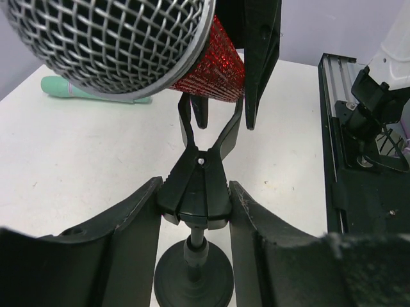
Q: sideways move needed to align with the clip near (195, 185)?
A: Right by 0.1 centimetres
